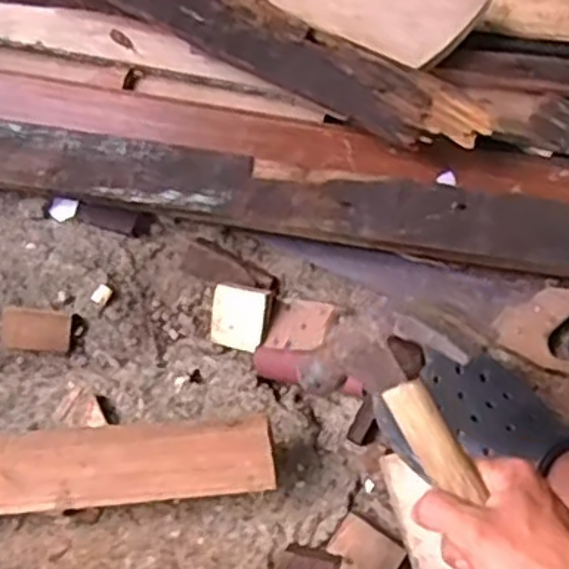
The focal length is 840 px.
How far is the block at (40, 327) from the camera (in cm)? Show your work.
Edge pixels: (0, 327), (72, 333)
Actual size ≈ 6.7 cm
Size in the image = √((72 - 0)² + (333 - 327)²) = 72 px
Depth = focal length · actual size / size in the image = 840 · 6.7 / 72 = 78.2 cm
